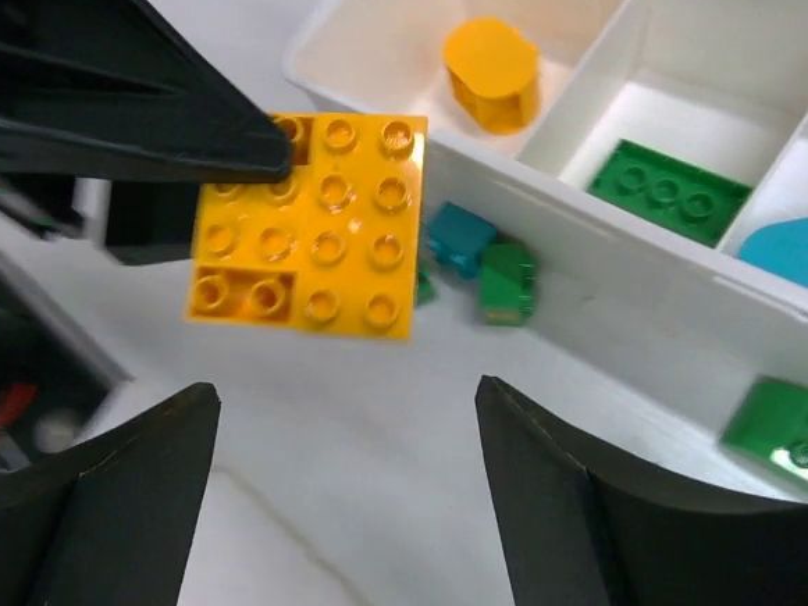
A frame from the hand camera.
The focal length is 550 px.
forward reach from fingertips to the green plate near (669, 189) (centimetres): 13.4
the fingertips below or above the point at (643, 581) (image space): above
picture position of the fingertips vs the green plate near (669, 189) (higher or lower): lower
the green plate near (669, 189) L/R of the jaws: right
